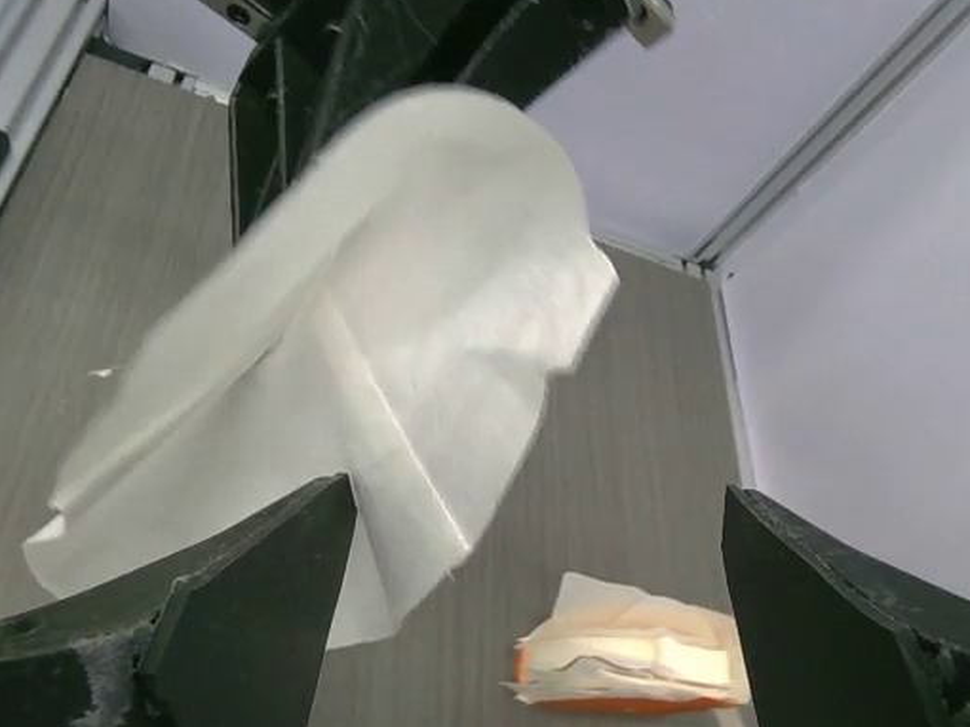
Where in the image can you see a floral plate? not in view
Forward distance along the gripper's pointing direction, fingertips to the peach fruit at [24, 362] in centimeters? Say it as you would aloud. no peach fruit in this image
Give the pixel coordinates of a filter. [354, 377]
